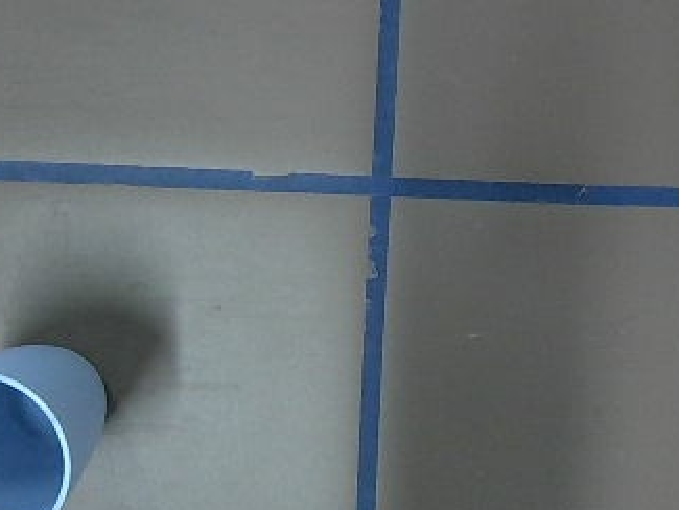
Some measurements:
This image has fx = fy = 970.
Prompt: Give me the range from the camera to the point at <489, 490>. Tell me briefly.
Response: The camera depth at the point at <489, 490> is 19.6 inches.

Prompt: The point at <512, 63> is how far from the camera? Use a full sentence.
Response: Judging by eye, the point at <512, 63> is 18.7 inches from the camera.

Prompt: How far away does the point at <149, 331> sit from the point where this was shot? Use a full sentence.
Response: In camera coordinates, the point at <149, 331> has a depth of 19.4 inches.

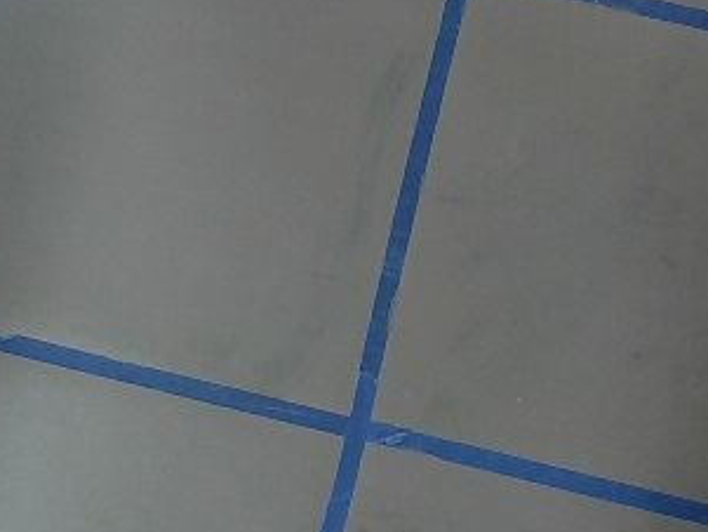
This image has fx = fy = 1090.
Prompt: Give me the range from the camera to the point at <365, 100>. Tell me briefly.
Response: The camera depth at the point at <365, 100> is 21.5 inches.

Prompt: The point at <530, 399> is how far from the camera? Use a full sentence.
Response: Judging by eye, the point at <530, 399> is 21.1 inches from the camera.

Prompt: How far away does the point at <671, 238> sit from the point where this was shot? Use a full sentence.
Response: In camera coordinates, the point at <671, 238> has a depth of 21.5 inches.

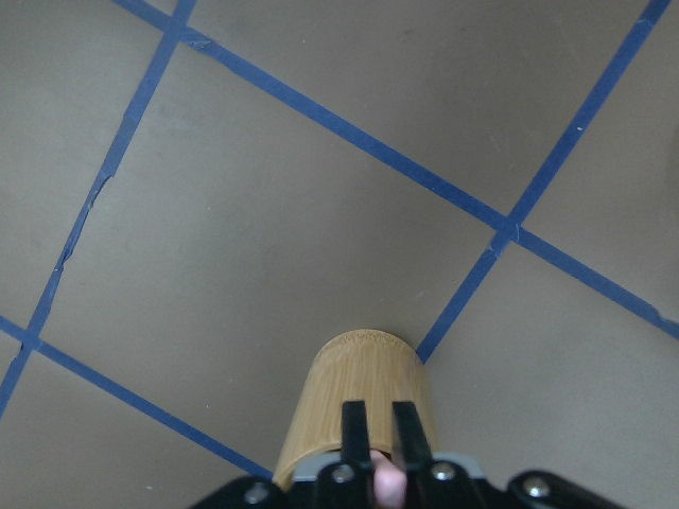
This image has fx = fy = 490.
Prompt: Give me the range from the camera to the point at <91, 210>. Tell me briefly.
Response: The camera depth at the point at <91, 210> is 12.8 inches.

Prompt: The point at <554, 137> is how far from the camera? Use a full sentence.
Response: Judging by eye, the point at <554, 137> is 11.4 inches from the camera.

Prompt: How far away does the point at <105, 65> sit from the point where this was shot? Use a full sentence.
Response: In camera coordinates, the point at <105, 65> has a depth of 12.0 inches.

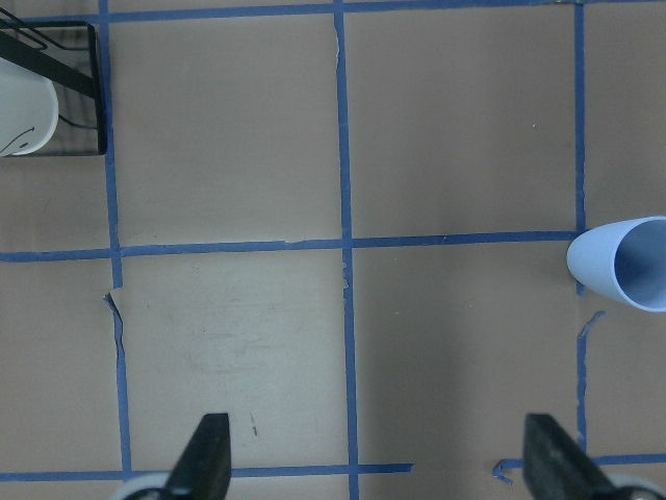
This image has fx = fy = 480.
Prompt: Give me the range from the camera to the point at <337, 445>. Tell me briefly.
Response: The camera depth at the point at <337, 445> is 20.0 inches.

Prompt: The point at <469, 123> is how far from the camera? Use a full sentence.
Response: Judging by eye, the point at <469, 123> is 19.3 inches from the camera.

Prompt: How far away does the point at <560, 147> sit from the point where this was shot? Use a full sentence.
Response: In camera coordinates, the point at <560, 147> has a depth of 19.3 inches.

